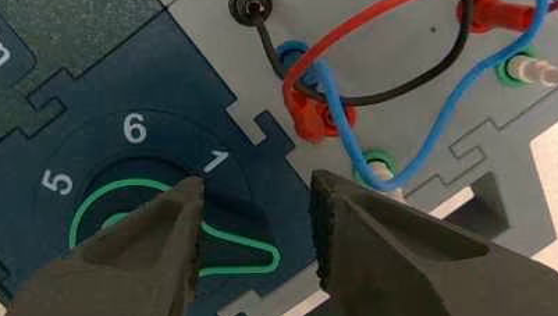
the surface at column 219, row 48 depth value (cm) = 18.4
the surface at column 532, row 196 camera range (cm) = 21.3
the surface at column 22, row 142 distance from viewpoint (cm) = 18.6
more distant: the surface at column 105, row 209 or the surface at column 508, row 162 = surface at column 508, row 162
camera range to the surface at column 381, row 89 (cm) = 19.4
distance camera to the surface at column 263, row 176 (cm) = 19.9
